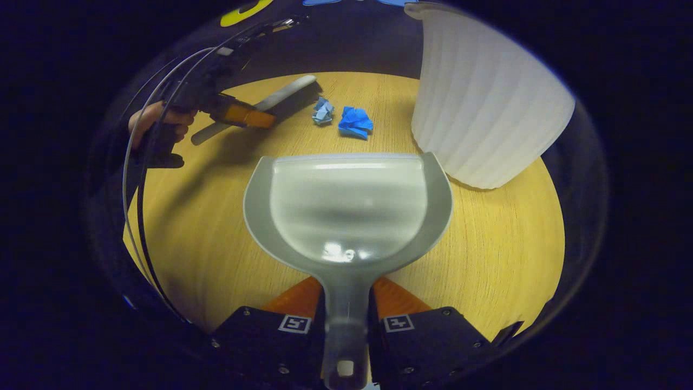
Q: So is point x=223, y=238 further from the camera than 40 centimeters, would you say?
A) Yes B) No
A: B) No
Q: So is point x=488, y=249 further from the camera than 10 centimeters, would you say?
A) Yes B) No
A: A) Yes
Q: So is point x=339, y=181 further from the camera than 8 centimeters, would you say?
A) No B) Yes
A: B) Yes
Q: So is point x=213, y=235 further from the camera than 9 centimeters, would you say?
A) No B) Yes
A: B) Yes
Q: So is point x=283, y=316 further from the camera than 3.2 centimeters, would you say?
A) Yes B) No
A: A) Yes
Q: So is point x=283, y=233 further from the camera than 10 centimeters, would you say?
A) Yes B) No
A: A) Yes
